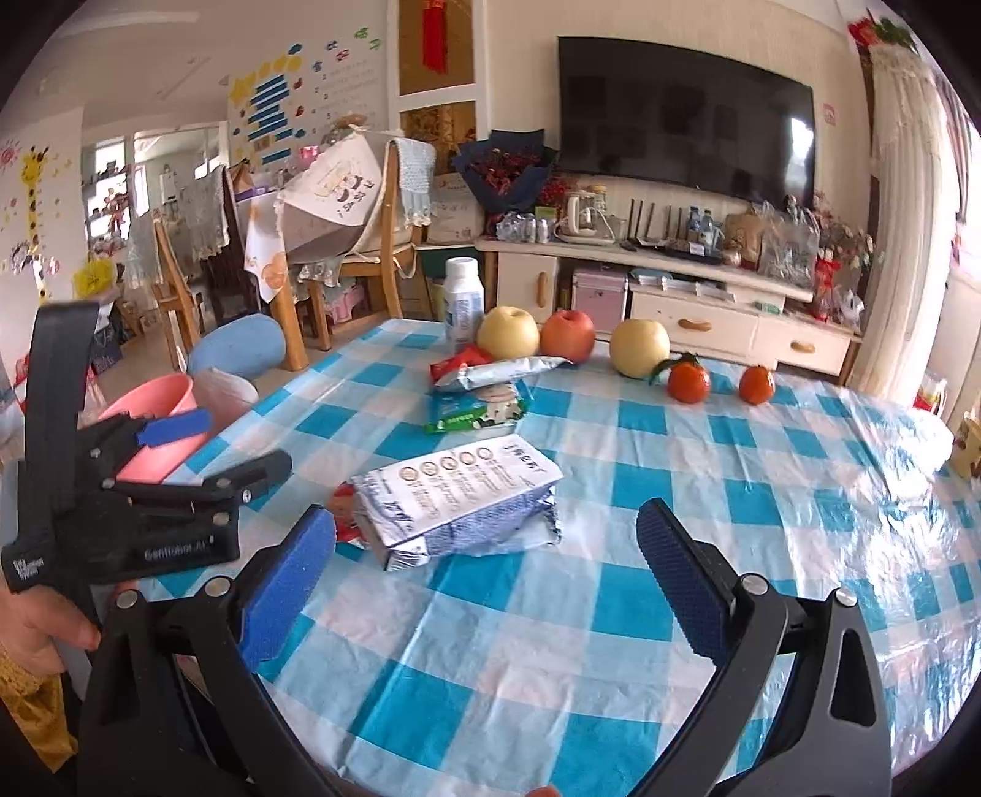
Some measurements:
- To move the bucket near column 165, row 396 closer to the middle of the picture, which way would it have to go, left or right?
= right
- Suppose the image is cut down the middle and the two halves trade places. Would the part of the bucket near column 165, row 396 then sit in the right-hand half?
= yes
